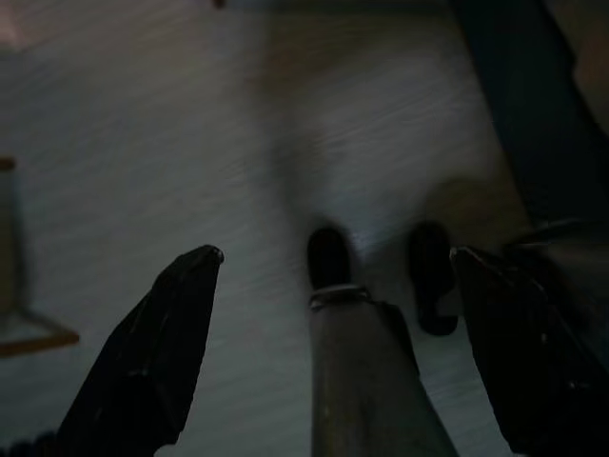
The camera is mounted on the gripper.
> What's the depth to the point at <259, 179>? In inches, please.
24.3 in
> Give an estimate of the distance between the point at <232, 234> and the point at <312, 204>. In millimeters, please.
137 mm
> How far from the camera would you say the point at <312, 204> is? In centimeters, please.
61.8 cm
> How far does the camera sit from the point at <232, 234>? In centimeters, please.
62.2 cm
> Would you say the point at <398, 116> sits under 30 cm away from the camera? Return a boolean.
false
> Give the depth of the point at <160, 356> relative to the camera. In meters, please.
0.070 m
